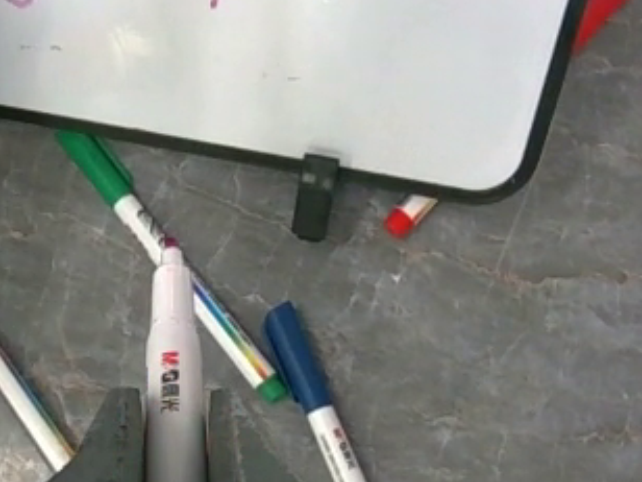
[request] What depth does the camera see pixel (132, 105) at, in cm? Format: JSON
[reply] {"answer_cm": 33.9}
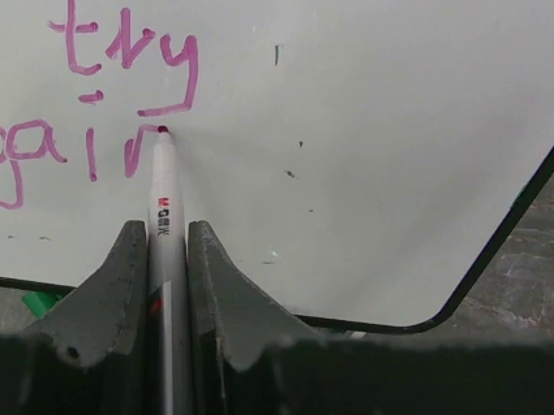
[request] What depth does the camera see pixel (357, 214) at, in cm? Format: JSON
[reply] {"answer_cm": 21.1}
